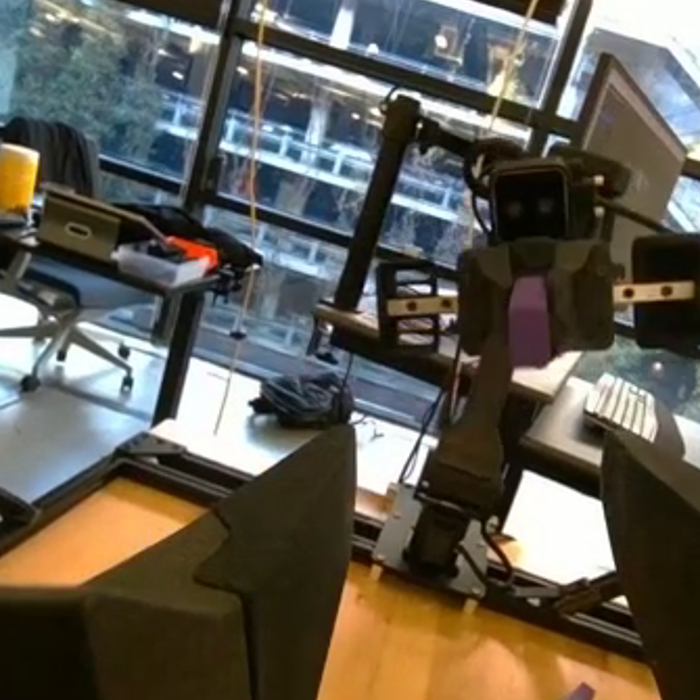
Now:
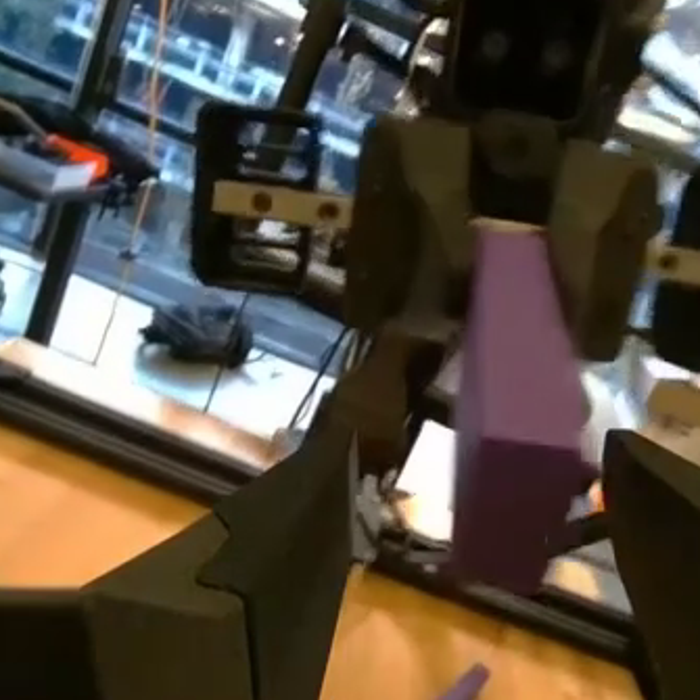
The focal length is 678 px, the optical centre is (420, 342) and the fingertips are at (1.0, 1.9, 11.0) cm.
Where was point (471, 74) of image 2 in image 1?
[504, 224]
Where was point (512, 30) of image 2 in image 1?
[522, 199]
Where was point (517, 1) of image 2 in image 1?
[521, 184]
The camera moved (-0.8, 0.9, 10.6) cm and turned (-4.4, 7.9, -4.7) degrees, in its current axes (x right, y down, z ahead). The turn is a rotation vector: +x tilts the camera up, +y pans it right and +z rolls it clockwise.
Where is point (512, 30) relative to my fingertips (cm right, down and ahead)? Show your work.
Same point in image 1: (522, 199)
Lens distortion: small
With the camera's turn undone = (522, 199) rotated by (4.4, -7.9, 4.7) degrees = (442, 151)
Disparity in y = 151 − 30 = 121 px
Pixels from centre = 151 − 342 = -191 px
Depth = (focal length × move down − pixels from centre × move ahead) / disparity = (678 × 0.9 − (-191) × 10.6) / 121 = (610.2 − (-2024.6)) / 121 = 2634.8 / 121 = 21.8 cm
Right of the camera = (x − centre x) × depth / focal length = (512 − 420) × 21.8 / 678 = 3.0 cm
Down from the camera = (y − centre y) × depth / focal length = (30 − 342) × 21.8 / 678 = -10.0 cm
From the fingertips = (right, down, depth) − fingertips = (3.0, -10.0, 21.8) − (1.0, 1.9, 11.0) = (2.0, -11.9, 10.8) cm
Would closing now pinch that exact spot? no
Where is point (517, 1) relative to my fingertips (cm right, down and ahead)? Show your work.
Same point in image 1: (521, 184)
Lens distortion: small
With the camera's turn undone = (521, 184) rotated by (4.4, -7.9, 4.7) degrees = (443, 135)
Disparity in y = 135 − 1 = 134 px
Pixels from centre = 135 − 342 = -207 px
Depth = (focal length × move down − pixels from centre × move ahead) / disparity = (678 × 0.9 − (-207) × 10.6) / 134 = (610.2 − (-2194.2)) / 134 = 2804.4 / 134 = 20.9 cm
Right of the camera = (x − centre x) × depth / focal length = (517 − 420) × 20.9 / 678 = 3.0 cm
Down from the camera = (y − centre y) × depth / focal length = (1 − 342) × 20.9 / 678 = -10.5 cm
From the fingertips = (right, down, depth) − fingertips = (3.0, -10.5, 20.9) − (1.0, 1.9, 11.0) = (2.0, -12.4, 9.9) cm
Would closing now pinch that exact spot? no
